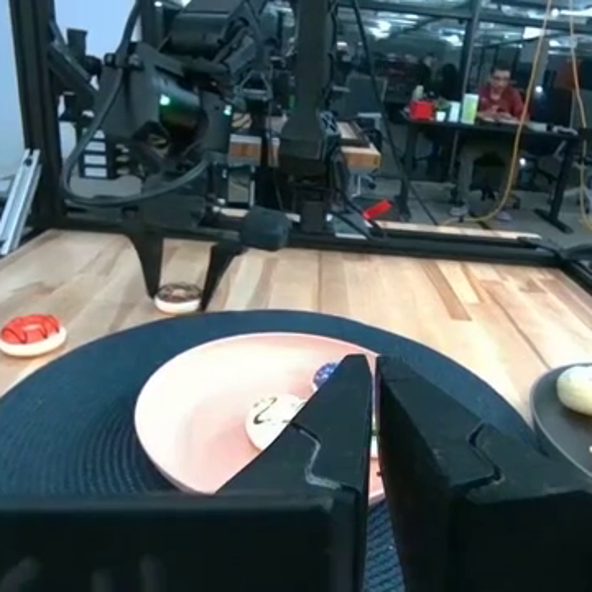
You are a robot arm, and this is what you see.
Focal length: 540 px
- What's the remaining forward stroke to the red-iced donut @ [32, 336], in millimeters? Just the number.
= 297
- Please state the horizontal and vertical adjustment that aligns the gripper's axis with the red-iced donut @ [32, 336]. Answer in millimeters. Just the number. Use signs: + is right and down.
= -256, 127
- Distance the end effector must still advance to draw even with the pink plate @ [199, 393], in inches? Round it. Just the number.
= 10
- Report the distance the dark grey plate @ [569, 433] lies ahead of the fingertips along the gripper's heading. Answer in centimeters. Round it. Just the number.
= 23
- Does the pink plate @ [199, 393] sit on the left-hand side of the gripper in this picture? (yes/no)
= yes
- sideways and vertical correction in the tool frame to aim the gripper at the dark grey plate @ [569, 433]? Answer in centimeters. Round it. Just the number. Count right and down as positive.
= 16, 17
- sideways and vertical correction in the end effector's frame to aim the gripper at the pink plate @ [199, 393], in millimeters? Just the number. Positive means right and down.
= -108, 147
